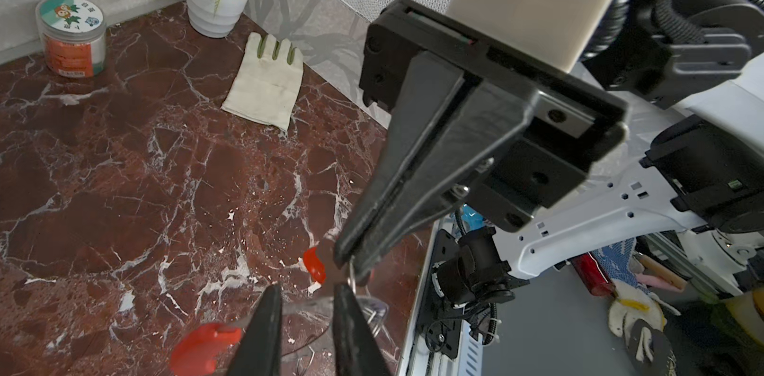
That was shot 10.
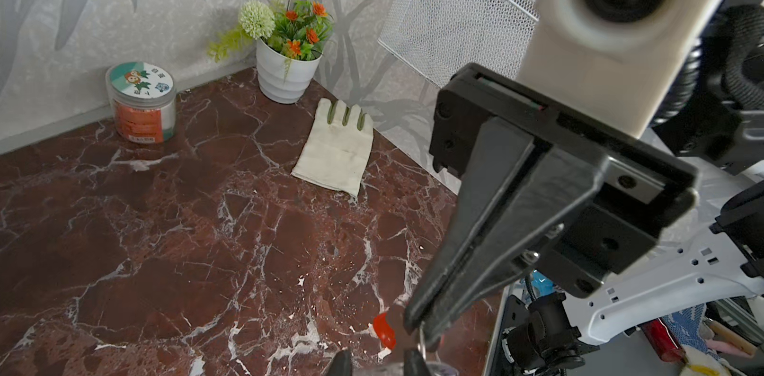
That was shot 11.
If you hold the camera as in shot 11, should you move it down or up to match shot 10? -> down
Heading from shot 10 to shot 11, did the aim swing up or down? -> up
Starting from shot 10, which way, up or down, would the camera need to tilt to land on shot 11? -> up
